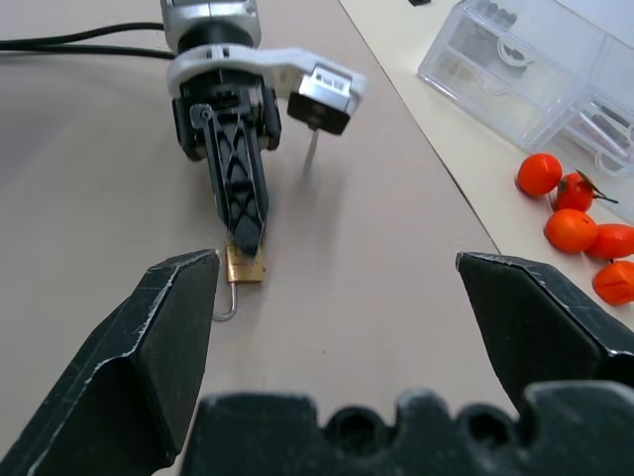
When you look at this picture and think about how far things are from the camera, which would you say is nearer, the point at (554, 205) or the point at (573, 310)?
the point at (573, 310)
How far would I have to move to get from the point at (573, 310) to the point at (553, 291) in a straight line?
~0.2 inches
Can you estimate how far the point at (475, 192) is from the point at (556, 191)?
~4.1 inches
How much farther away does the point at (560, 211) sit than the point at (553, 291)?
~11.4 inches
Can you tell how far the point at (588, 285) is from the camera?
~13.4 inches
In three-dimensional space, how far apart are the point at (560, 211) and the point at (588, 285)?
~2.8 inches
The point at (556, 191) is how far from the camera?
~15.9 inches
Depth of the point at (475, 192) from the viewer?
~14.5 inches
